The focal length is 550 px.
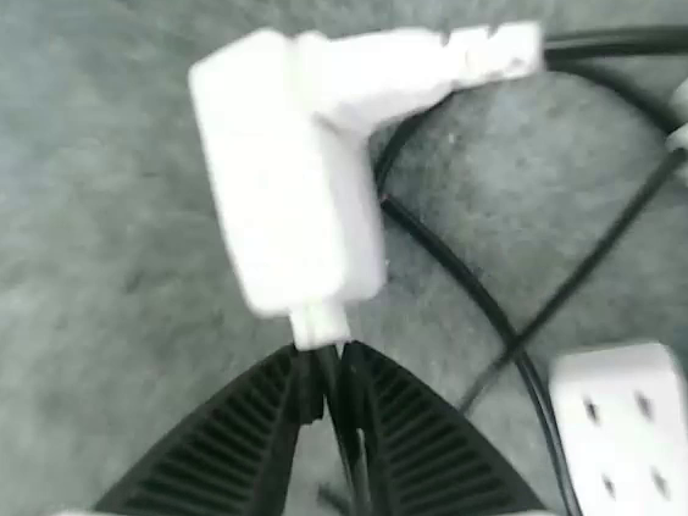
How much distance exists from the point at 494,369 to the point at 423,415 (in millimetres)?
63

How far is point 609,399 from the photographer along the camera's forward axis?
0.134 m

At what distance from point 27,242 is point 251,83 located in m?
0.098

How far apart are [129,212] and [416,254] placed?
0.260 ft

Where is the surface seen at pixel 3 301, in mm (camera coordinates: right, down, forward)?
(-98, 13, 164)

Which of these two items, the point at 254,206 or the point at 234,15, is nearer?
the point at 254,206

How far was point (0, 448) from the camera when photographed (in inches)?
6.90

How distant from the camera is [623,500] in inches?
5.49

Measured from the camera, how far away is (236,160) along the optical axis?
0.102 meters

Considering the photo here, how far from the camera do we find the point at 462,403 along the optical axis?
16.0 cm

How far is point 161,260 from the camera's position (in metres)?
0.157

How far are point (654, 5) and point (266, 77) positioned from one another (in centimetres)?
9.8

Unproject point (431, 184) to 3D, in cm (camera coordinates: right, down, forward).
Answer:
(2.3, -1.9, 14.5)

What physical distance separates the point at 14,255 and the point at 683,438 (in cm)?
18.5

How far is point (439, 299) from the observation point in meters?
0.153

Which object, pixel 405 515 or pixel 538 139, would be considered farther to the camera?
pixel 538 139

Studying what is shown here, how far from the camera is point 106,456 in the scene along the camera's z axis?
0.568 ft

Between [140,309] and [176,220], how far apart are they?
0.094ft

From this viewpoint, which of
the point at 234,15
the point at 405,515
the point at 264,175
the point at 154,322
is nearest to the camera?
the point at 405,515

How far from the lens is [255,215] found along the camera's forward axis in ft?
0.337

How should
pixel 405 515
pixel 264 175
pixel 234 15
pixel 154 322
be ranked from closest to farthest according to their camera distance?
pixel 405 515
pixel 264 175
pixel 234 15
pixel 154 322

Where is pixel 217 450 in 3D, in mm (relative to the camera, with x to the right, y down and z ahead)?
(-21, 31, 91)

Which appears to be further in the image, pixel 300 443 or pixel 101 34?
pixel 300 443
